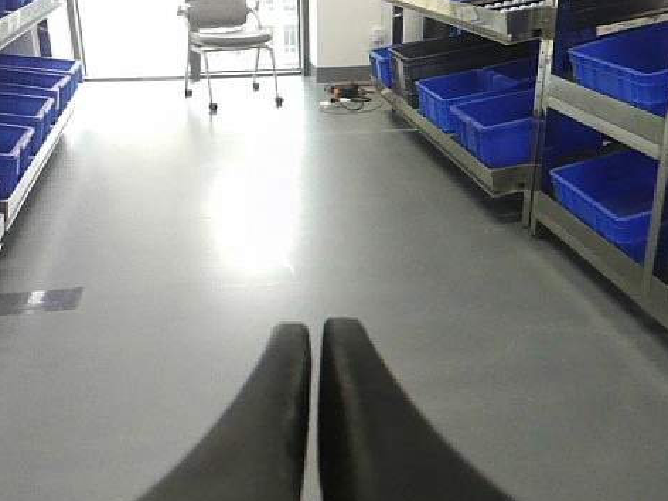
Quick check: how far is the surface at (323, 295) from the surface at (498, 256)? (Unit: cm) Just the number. 62.5
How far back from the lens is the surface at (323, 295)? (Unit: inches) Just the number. 83.4
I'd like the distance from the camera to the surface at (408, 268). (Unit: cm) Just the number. 227.1
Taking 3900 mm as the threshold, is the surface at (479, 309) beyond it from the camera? no
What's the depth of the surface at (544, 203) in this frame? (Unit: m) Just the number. 2.383
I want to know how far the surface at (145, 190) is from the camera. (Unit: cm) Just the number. 296.5
